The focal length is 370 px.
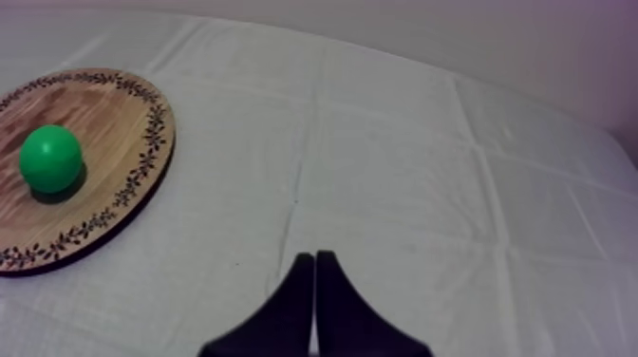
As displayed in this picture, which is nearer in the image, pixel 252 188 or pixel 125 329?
pixel 125 329

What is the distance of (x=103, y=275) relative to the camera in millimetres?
246

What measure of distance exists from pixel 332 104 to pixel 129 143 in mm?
253

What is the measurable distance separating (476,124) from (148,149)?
0.442m

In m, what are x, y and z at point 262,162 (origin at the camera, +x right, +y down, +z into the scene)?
(-0.068, -0.017, 0.370)

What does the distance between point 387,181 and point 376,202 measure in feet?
0.117

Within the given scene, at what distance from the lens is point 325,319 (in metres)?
0.080

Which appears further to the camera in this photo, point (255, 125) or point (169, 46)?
point (169, 46)

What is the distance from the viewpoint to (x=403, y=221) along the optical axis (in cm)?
35.8

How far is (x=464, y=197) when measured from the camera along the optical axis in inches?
15.82

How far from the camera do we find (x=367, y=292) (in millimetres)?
295

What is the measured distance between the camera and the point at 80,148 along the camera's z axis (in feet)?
0.971

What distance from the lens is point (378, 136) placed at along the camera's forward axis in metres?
0.443

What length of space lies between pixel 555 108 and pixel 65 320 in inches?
32.49

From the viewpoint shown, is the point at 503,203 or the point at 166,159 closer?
the point at 166,159

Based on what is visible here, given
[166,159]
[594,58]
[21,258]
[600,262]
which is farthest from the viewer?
[594,58]

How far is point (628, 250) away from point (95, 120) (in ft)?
2.384

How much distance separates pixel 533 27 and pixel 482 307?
509 mm

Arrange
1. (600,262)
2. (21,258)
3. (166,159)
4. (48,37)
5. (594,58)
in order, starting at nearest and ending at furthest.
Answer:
1. (21,258)
2. (166,159)
3. (600,262)
4. (48,37)
5. (594,58)

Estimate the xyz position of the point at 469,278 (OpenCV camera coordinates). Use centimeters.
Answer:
(13.3, 9.4, 32.6)

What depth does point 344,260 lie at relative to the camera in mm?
313

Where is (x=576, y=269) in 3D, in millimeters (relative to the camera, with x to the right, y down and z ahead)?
(296, 107, 362)

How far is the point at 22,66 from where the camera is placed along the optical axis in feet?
1.298
